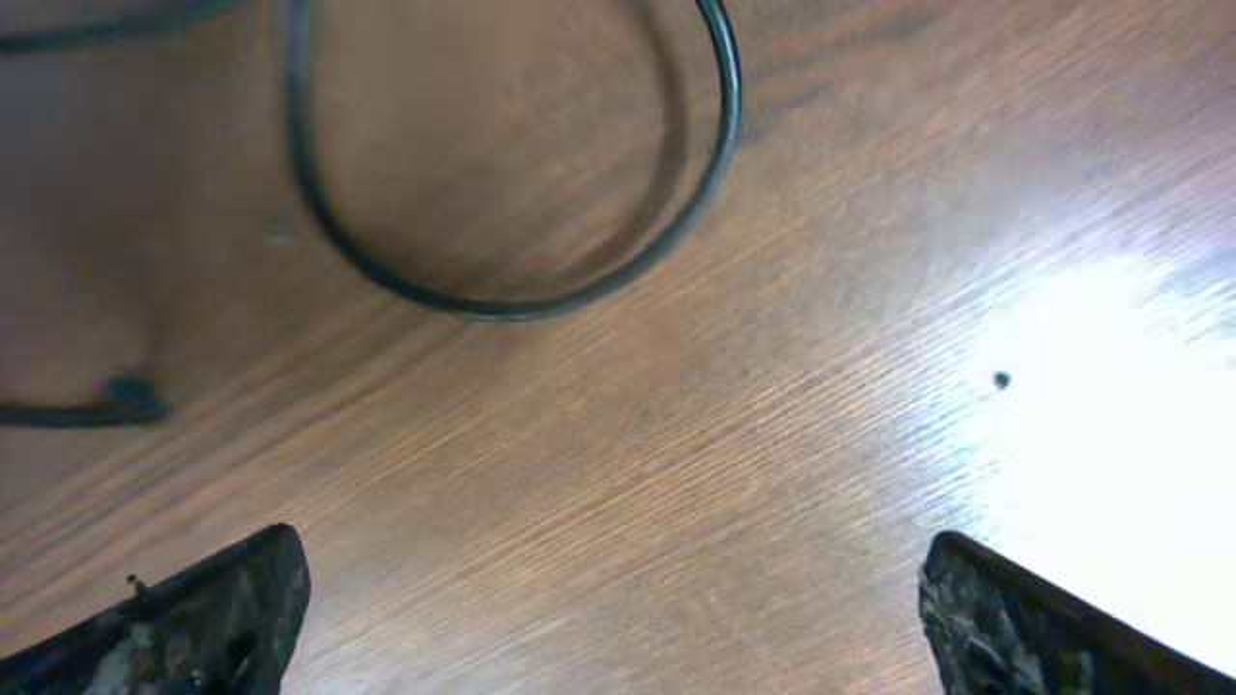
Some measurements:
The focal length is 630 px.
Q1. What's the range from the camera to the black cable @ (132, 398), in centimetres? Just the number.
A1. 21.8

